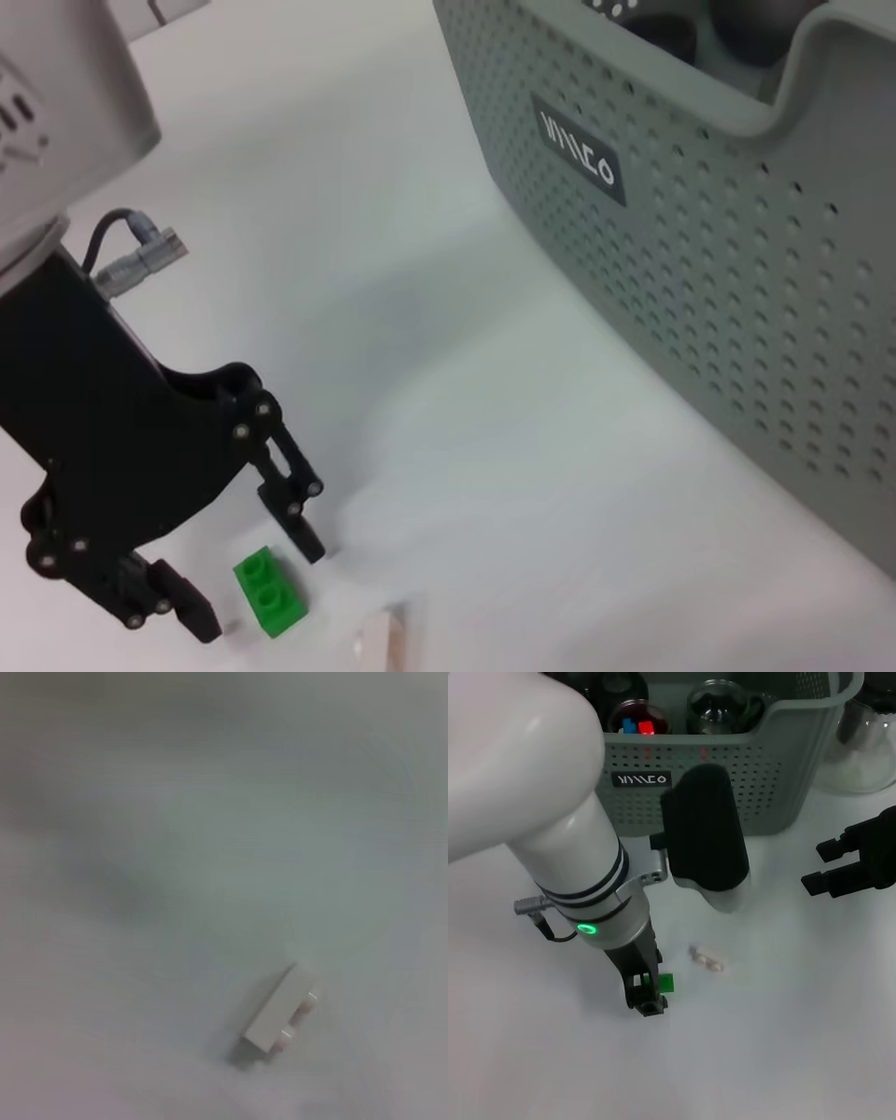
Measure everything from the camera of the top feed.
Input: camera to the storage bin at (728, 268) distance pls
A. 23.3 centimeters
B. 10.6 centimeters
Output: A.
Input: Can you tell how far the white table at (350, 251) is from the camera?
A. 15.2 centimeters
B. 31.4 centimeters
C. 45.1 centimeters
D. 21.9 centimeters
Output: C.
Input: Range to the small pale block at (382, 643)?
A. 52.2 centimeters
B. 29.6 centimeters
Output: B.
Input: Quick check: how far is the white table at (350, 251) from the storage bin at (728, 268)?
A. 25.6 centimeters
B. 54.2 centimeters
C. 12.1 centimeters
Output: A.
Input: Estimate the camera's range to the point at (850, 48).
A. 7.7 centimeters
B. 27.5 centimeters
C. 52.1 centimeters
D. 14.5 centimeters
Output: D.
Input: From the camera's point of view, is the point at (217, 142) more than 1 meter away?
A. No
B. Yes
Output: A.
